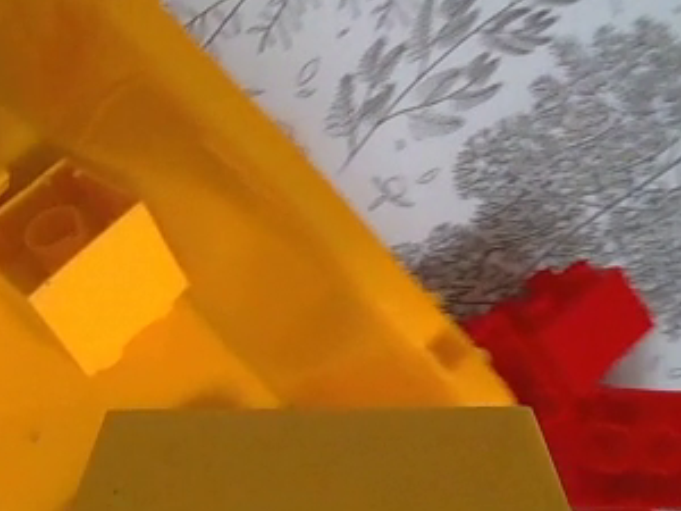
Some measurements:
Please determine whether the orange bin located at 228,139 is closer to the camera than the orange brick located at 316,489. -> no
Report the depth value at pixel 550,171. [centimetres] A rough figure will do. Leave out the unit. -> 27
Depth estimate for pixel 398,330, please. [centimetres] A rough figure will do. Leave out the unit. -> 16
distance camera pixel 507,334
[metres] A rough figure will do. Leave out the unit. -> 0.23
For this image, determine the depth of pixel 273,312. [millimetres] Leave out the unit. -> 187
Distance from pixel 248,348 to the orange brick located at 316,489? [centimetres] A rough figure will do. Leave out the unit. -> 13
